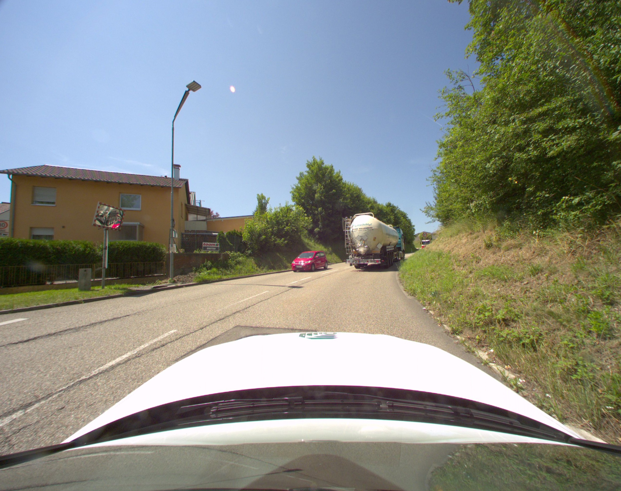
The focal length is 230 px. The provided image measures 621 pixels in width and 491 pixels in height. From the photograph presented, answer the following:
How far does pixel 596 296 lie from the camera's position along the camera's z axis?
2686mm

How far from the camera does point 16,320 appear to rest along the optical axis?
5.67 meters

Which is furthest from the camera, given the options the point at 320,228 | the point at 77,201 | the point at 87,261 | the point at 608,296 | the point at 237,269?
the point at 320,228

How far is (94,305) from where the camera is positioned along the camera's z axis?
7176mm

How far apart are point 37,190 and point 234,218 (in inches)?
601

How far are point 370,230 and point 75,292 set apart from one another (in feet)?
45.9

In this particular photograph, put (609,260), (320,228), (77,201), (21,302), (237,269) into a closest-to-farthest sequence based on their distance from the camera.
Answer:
1. (609,260)
2. (21,302)
3. (237,269)
4. (77,201)
5. (320,228)

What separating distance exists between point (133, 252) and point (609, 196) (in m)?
15.6

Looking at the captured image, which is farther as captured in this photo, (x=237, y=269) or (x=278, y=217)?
(x=278, y=217)

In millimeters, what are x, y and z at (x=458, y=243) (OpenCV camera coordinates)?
(5870, -19, 9467)

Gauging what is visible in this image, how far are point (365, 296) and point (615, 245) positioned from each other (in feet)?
17.6

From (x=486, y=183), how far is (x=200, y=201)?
3264cm

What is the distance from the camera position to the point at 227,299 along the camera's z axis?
25.3ft

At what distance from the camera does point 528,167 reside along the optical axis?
533 cm

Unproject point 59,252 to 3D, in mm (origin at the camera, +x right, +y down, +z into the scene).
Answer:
(-10702, 348, 9730)

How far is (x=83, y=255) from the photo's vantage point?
10.2m

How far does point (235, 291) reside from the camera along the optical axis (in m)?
9.34

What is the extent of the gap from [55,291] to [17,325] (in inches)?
205

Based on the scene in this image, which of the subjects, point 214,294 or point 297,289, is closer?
point 214,294

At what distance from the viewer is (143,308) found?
667 cm

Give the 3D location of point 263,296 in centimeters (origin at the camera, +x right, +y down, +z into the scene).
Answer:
(-178, 182, 811)

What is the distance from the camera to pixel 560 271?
11.6 feet
